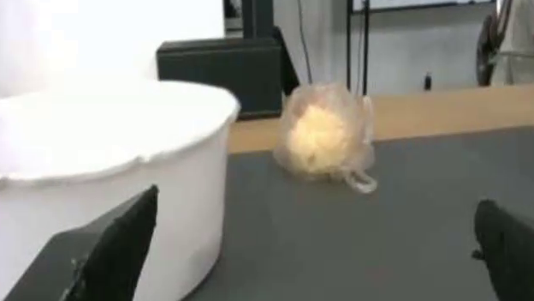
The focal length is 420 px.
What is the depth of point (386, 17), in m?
3.04
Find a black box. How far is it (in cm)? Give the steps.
Position in the image: (239, 64)
Endpoints: (163, 80), (281, 78)
Size in the image = sqrt((281 - 163)^2 + (80 - 78)^2) = 118 px
Actual size ≈ 19.3 cm
Depth = focal length * actual size / size in the image = 420 * 19.3 / 118 = 68.7 cm
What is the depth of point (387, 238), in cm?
36.3
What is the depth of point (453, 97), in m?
0.81
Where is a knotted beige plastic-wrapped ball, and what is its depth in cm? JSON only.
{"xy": [322, 141], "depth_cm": 45.7}
